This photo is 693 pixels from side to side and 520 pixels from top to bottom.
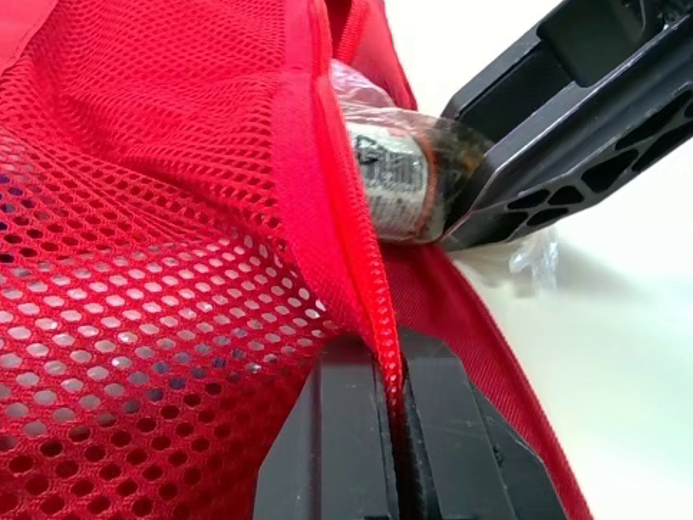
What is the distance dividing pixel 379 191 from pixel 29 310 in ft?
0.24

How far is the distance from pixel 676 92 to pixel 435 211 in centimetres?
5.3

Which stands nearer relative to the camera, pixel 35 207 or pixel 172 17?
pixel 35 207

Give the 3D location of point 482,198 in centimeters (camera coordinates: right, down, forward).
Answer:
(3.1, -1.4, 13.0)

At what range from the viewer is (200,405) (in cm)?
9.3

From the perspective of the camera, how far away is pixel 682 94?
11.5cm

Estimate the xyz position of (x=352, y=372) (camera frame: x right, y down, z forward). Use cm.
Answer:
(0.1, 1.5, 7.2)

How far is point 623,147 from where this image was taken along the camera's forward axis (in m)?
0.12

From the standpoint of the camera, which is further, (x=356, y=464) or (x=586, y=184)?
(x=586, y=184)

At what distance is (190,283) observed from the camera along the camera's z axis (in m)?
0.11

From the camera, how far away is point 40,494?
0.247ft

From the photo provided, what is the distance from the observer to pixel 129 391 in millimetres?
91

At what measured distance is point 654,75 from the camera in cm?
11.6

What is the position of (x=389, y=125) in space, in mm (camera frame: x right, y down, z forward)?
(10, -30, 130)

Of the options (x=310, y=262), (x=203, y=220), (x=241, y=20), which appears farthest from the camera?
(x=241, y=20)

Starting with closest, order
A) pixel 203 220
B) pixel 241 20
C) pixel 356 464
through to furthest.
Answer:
pixel 356 464
pixel 203 220
pixel 241 20

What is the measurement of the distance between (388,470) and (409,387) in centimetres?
1.2

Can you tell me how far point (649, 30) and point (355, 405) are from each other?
0.11 metres

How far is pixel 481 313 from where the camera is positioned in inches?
4.95

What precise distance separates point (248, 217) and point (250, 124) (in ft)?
0.11

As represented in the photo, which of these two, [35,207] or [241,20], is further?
[241,20]

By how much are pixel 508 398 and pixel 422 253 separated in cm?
4.5

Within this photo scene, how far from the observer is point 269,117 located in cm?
12.7
